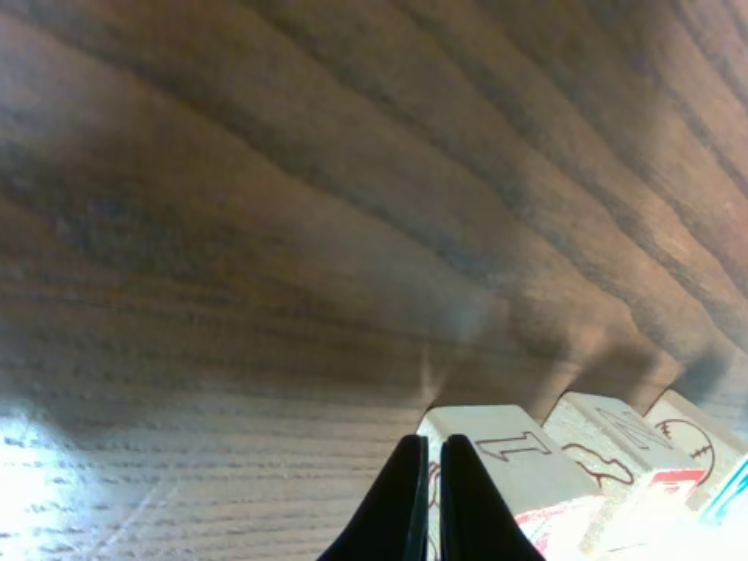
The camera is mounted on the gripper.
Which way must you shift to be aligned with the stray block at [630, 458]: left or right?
right
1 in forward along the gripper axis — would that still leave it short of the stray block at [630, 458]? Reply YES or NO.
NO
